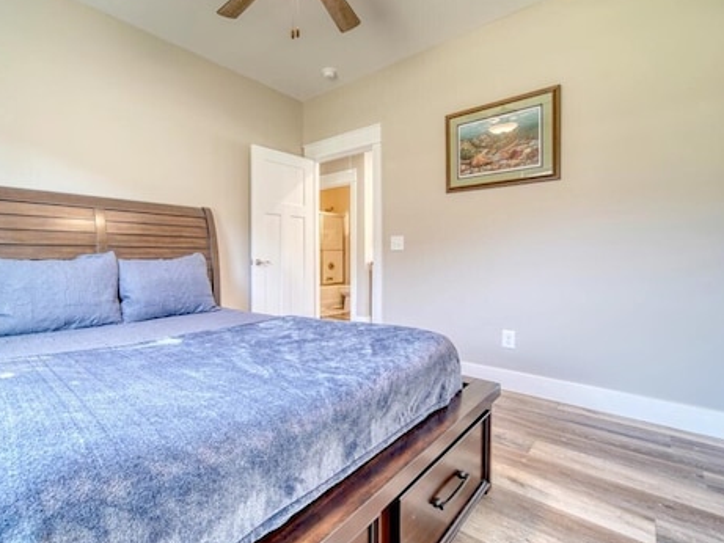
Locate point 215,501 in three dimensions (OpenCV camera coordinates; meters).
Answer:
(-0.27, 0.42, 0.67)

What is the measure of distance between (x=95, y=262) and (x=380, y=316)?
2.31 metres

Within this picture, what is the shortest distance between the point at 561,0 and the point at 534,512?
2.98m

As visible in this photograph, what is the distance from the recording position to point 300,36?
2.84 m

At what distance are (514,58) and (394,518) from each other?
9.74 ft

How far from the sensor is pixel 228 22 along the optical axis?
2.61 m

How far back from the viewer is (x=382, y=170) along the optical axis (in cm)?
350

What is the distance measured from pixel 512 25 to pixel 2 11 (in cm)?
331

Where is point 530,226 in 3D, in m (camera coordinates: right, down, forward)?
(1.15, -0.32, 2.79)

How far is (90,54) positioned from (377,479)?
3.09 m

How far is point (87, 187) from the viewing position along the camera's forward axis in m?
2.35

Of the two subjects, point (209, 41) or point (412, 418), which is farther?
point (209, 41)

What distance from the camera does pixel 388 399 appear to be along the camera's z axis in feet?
3.84

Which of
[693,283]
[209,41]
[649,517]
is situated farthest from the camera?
[209,41]

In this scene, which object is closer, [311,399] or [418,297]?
[311,399]

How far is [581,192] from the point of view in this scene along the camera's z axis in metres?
2.60

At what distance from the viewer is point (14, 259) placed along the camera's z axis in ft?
6.14

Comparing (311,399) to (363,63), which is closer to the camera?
(311,399)

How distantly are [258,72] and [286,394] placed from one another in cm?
334

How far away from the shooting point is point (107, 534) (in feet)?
1.73

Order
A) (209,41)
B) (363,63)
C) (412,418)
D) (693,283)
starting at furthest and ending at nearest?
(363,63) → (209,41) → (693,283) → (412,418)

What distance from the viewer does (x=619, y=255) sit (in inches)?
98.3

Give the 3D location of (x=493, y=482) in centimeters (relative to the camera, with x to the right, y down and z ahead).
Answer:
(56, 93, 176)
